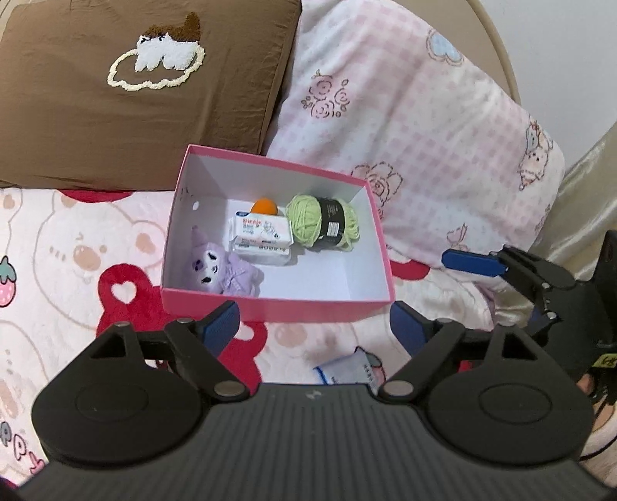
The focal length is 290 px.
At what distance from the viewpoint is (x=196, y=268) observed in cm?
35.0

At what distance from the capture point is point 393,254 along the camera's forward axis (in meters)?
0.549

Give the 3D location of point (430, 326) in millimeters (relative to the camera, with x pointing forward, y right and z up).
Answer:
(98, 44, -33)

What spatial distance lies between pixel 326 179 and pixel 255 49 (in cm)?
22.7

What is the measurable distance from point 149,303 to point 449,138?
52.0cm

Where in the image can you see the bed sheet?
(58,251)

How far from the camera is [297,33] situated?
35.2 cm

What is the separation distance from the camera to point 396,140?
43.0 cm

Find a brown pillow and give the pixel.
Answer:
(127, 89)

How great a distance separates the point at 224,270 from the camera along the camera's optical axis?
0.364 metres

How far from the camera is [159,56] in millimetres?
304

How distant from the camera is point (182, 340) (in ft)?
0.259

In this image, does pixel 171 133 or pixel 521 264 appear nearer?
pixel 521 264

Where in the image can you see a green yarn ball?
[322,222]

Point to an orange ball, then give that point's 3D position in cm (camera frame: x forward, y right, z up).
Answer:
(264, 206), at (44.2, -7.3, 5.0)

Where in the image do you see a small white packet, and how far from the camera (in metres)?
[347, 370], 0.385 metres

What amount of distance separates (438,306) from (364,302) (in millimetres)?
264

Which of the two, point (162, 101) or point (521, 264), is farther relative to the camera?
point (162, 101)

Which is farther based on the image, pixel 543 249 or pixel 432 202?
pixel 543 249

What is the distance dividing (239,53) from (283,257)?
303mm

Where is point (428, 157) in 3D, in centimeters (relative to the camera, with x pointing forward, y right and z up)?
(44.4, 19.6, 13.8)

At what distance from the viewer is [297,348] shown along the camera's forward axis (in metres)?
0.390

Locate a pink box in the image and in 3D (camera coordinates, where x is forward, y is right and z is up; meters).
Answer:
(278, 306), at (0.324, -0.039, -0.078)
